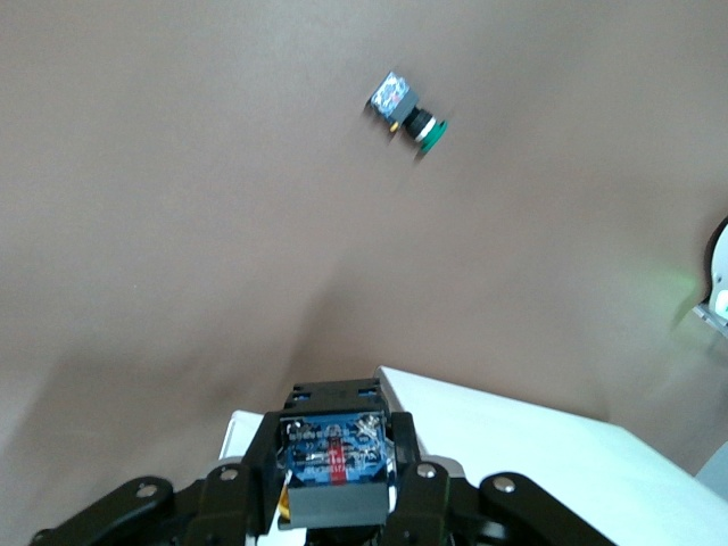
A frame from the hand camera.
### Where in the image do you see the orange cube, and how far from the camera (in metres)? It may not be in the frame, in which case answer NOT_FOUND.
NOT_FOUND

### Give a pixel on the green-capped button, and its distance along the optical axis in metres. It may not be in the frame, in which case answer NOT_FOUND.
410,114, 0.433 metres

